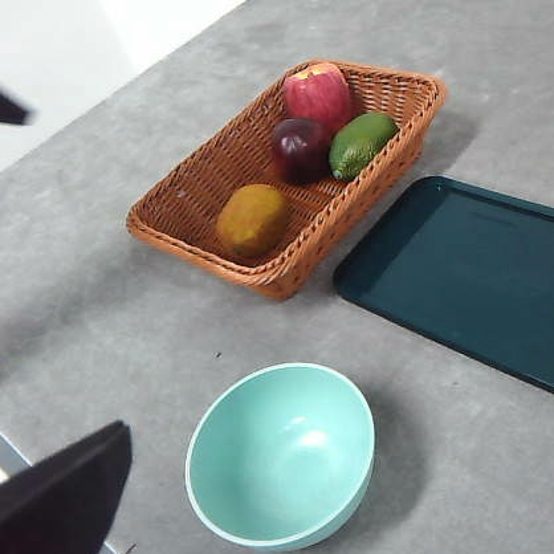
Input: Which vertical direction in the image is the mint-teal bowl near (281, 449) from the red apple near (317, 94)? Answer up or down.
Output: down
Input: To reach the mint-teal bowl near (281, 449) in this image, which way should the green fruit near (363, 137) go vertically?
Output: down
Input: Does the red apple near (317, 94) span less than 1.4 in in width? (yes/no)
Output: No.
Input: Which side of the image should the green fruit near (363, 137) move toward to become horizontally centred?
Output: left
